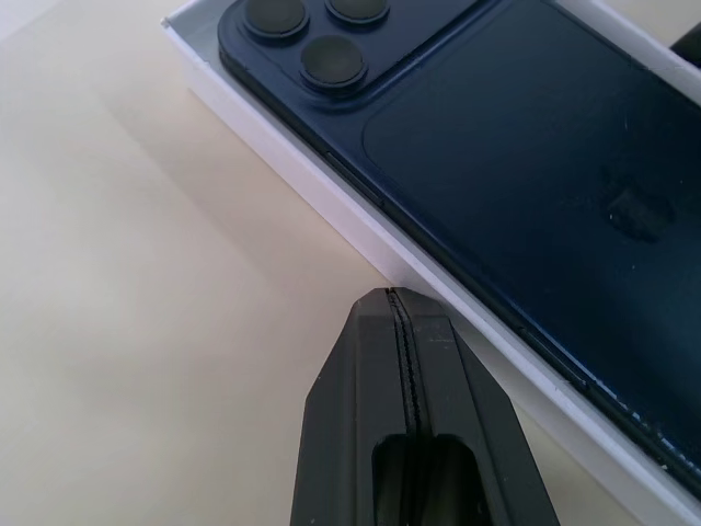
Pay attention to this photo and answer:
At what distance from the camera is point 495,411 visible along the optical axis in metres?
0.062

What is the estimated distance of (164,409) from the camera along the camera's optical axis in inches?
3.58

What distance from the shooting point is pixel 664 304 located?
3.33 inches

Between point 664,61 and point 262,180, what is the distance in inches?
4.04

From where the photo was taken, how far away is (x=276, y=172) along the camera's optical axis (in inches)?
4.25

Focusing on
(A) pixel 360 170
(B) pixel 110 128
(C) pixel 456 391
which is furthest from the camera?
(B) pixel 110 128

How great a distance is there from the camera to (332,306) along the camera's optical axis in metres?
0.100

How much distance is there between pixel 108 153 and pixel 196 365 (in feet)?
0.198

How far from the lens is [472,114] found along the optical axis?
0.095 m

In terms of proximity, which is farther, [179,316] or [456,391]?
[179,316]

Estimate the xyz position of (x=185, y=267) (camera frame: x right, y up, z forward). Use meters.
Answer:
(-0.039, -0.001, 0.103)

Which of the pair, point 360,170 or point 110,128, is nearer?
point 360,170

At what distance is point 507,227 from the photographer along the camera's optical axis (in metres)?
0.087

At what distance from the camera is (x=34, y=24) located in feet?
0.394

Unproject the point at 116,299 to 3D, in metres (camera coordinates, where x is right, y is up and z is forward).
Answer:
(-0.054, -0.008, 0.098)

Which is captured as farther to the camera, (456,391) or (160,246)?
(160,246)

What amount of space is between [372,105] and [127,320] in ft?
0.238

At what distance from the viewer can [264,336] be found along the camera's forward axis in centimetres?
9.8

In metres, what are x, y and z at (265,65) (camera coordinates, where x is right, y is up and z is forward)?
(-0.019, 0.043, 0.093)

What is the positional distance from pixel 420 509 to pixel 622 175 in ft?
0.265

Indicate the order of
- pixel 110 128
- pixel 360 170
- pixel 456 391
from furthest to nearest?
pixel 110 128
pixel 360 170
pixel 456 391

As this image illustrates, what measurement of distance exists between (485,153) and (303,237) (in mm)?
45

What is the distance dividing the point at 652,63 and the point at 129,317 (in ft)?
0.457
